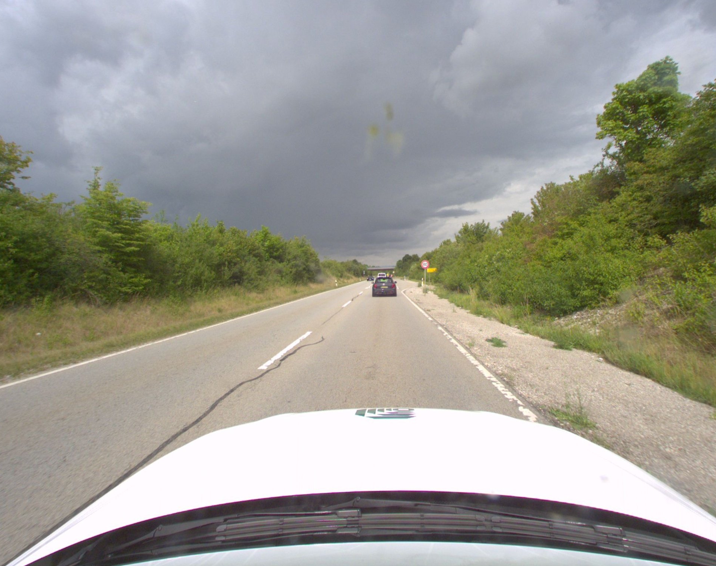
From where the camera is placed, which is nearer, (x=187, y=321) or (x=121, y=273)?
(x=187, y=321)

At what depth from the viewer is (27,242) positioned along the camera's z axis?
39.0 ft

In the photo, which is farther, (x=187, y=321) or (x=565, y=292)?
(x=187, y=321)

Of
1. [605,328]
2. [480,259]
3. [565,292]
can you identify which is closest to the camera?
[605,328]

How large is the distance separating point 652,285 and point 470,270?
15.0 m

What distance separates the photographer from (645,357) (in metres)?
5.95

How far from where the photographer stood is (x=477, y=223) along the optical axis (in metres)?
48.6

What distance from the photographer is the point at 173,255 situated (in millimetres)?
19830

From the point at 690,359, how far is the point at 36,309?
15990 millimetres

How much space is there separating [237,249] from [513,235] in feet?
64.2

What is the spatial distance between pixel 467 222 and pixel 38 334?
163 feet

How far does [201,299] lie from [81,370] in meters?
14.3

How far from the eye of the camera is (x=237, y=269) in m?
26.6

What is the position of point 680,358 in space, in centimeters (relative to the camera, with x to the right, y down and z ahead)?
(515, 119, 547)

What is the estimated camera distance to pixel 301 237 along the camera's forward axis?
50.3 m

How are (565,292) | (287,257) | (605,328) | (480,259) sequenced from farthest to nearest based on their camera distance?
(287,257) → (480,259) → (565,292) → (605,328)

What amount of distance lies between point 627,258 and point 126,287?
60.1 ft

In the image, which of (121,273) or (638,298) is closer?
(638,298)

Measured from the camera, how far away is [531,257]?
17.5 m

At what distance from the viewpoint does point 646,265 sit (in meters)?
9.71

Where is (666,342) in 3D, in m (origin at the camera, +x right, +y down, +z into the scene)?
(5.84, 1.11, 6.50)

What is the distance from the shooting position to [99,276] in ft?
44.8

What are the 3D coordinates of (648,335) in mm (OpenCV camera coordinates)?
(6098, 1084, 7245)
